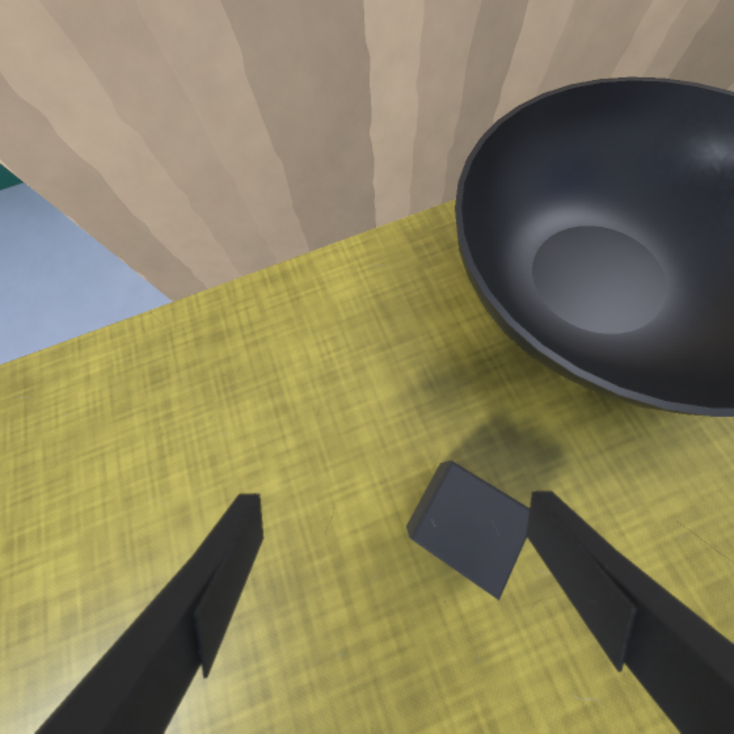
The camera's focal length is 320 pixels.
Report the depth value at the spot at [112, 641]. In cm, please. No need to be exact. 15 cm.
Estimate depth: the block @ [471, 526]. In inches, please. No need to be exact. 5 in.
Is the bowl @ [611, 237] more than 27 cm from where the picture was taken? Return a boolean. False
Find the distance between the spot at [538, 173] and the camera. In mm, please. 192 mm.
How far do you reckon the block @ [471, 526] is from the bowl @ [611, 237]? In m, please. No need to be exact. 0.19 m.
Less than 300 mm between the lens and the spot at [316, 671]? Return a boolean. True
